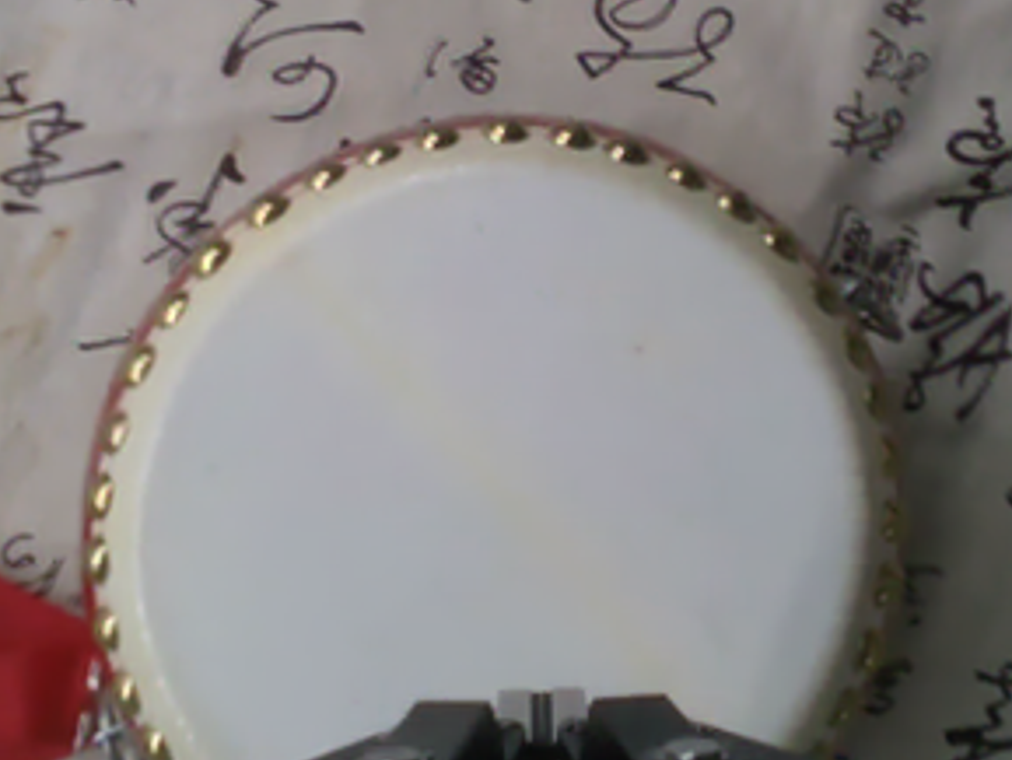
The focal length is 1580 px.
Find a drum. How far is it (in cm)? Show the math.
Pixel: (495, 453)
Opposite edges: (88, 481), (880, 414)
Size in the image = sqrt((880 - 88)^2 + (481 - 414)^2) = 795 px
Actual size: about 15.5 cm
Distance from the camera = focal length * actual size / size in the image = 1580 * 15.5 / 795 = 30.8 cm
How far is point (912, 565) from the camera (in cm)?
41.8
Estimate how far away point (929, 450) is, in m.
0.42
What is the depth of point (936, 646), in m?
0.41
